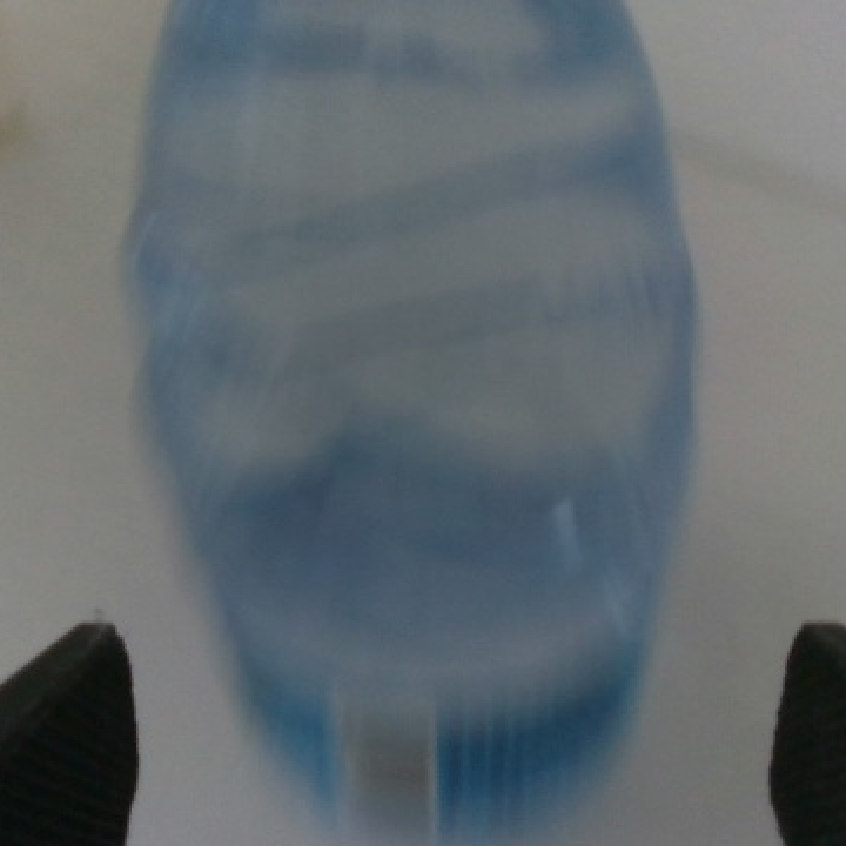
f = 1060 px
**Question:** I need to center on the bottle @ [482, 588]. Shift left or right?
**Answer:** right

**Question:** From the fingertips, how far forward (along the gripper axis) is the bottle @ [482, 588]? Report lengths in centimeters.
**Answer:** 9.8

